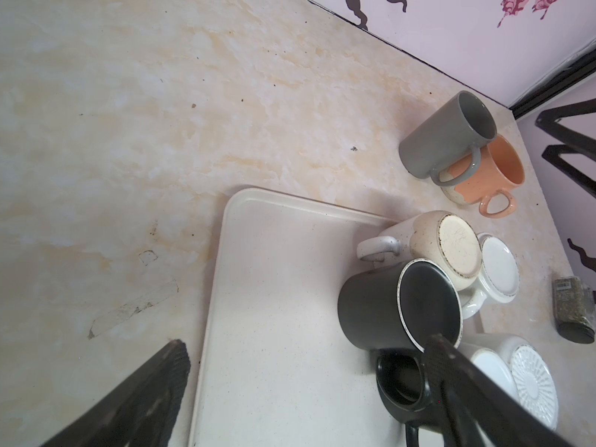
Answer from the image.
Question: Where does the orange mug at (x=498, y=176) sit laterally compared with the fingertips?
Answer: From here, 29 cm right.

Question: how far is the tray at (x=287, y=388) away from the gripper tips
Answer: 18 cm away.

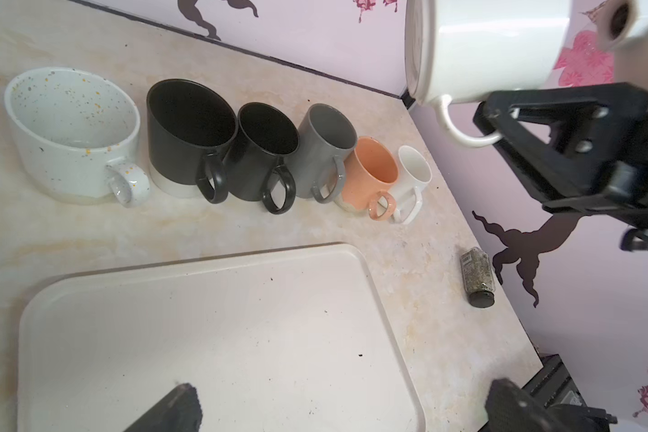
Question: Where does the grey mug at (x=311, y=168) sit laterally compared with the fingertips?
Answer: From here, 4 cm left.

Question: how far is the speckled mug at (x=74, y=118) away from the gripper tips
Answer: 39 cm away.

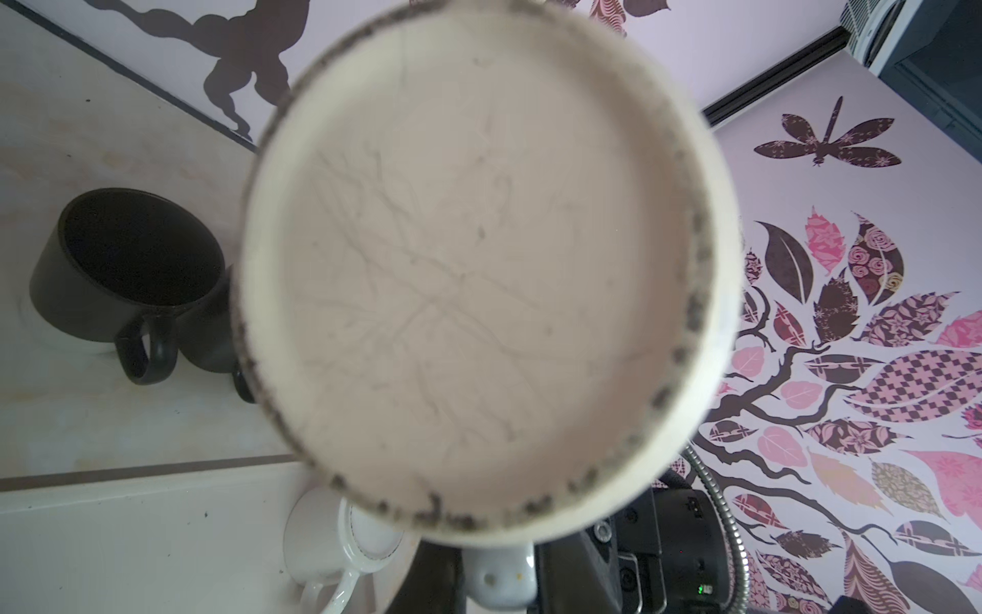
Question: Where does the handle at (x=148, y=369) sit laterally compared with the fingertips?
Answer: From here, 24 cm left.

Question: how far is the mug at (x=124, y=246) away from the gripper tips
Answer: 34 cm away.

